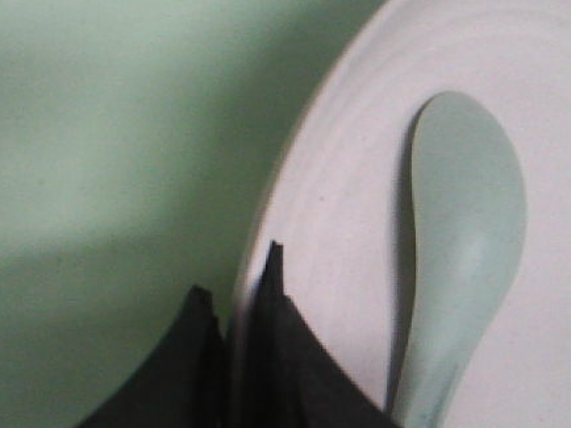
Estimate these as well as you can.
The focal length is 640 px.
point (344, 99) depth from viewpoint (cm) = 15.8
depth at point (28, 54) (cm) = 16.0
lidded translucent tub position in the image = Not in this picture
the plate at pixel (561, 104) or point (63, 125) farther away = plate at pixel (561, 104)
